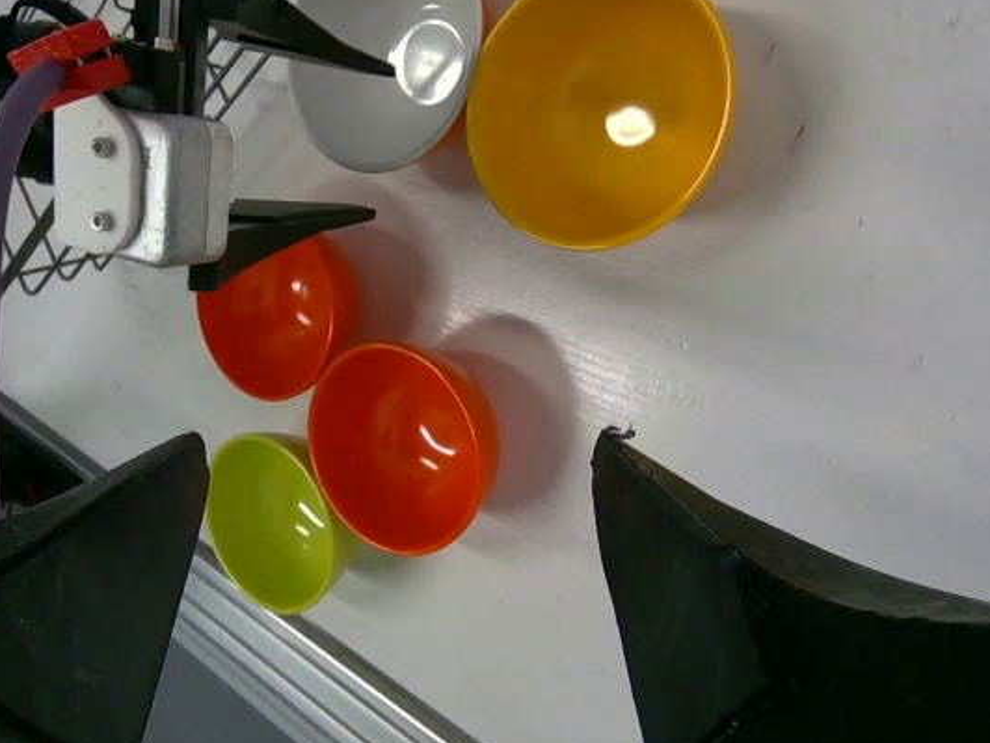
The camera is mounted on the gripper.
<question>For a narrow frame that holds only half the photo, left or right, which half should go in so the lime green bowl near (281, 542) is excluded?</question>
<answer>right</answer>
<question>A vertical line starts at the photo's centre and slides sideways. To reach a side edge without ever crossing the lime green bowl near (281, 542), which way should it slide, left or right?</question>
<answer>right</answer>
